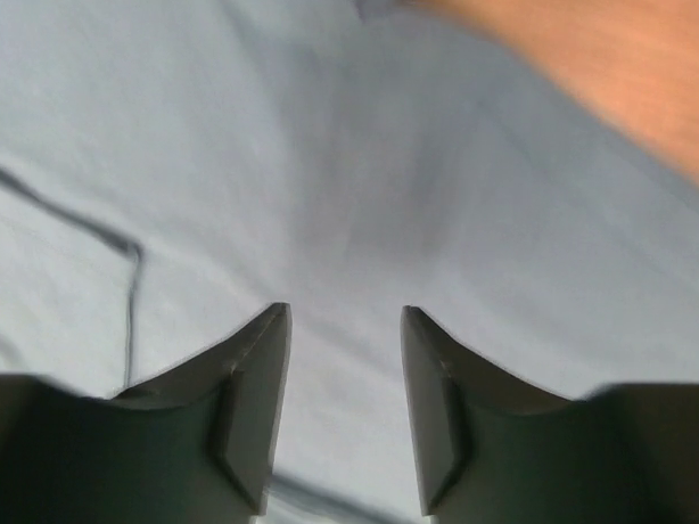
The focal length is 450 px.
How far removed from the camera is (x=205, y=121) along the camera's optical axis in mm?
156

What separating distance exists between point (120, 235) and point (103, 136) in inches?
1.68

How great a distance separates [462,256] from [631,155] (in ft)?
0.206

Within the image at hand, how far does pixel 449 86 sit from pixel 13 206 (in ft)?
0.610

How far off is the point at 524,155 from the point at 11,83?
0.183m

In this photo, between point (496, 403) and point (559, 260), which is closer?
point (496, 403)

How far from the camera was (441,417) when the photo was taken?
0.088 meters

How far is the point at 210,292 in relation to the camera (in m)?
0.197

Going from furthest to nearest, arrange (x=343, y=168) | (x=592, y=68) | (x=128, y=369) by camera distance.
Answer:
(x=128, y=369) > (x=343, y=168) > (x=592, y=68)

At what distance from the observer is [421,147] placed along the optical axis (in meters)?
0.149

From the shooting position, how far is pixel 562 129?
138mm

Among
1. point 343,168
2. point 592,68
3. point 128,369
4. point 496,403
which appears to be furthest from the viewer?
point 128,369

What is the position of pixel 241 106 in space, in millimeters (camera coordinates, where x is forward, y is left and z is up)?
(151, 37, 53)

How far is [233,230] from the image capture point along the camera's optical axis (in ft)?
0.583

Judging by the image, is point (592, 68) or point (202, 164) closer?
point (592, 68)

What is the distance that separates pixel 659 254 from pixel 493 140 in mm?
72

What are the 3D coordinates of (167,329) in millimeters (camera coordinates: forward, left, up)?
(213, 87, -32)

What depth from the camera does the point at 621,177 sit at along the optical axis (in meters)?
0.143

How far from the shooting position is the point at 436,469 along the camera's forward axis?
0.301ft

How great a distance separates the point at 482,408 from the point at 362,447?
18.9cm

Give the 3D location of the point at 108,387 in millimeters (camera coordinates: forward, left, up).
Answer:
(245, 133, -69)

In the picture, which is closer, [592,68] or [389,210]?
[592,68]

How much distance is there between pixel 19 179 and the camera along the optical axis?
0.182 metres
